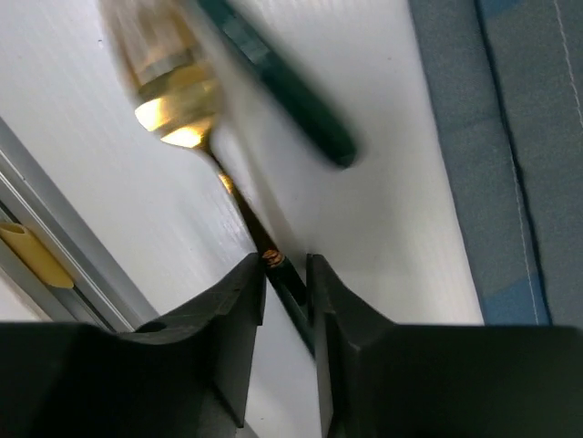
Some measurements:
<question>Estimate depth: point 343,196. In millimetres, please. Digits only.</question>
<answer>135</answer>
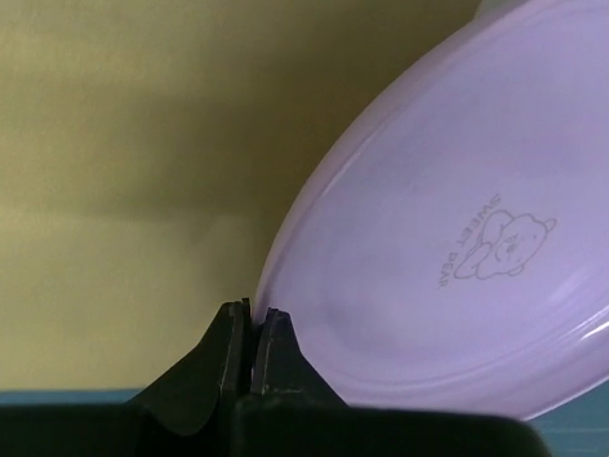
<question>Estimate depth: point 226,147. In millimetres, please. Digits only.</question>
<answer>155</answer>
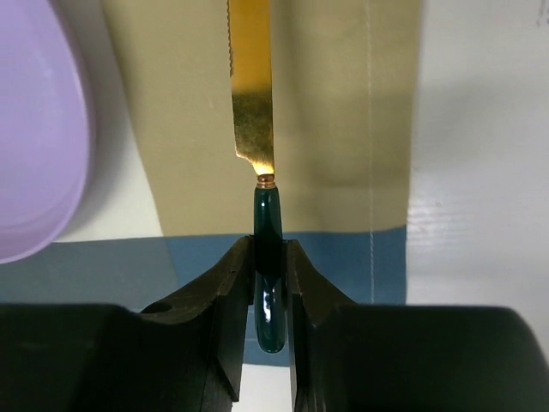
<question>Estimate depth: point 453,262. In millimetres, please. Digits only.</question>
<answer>190</answer>
